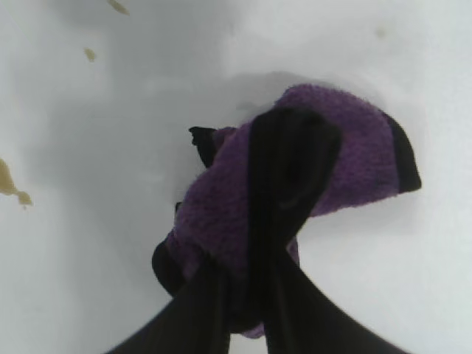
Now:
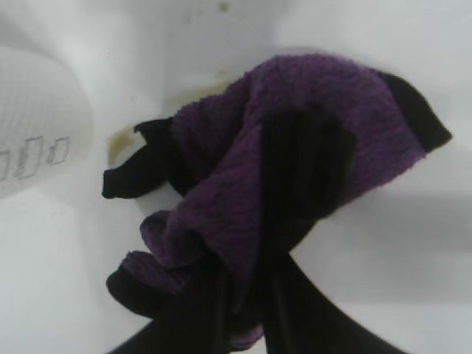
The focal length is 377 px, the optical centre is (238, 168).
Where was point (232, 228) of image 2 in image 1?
moved
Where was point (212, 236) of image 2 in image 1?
moved
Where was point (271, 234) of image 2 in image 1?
moved
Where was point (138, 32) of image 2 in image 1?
out of view
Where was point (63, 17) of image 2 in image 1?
out of view
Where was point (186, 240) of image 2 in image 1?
moved
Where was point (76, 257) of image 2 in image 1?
out of view
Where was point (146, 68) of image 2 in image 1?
out of view
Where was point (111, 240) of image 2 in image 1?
out of view
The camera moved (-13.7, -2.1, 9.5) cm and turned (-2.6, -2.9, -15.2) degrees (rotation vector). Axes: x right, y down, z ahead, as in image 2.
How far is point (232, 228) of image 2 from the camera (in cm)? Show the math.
In image 1: it moved, so can't triangulate
Estimated depth ≈ 10.0 cm
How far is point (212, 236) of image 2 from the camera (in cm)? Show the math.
In image 1: it moved, so can't triangulate
Estimated depth ≈ 10.0 cm
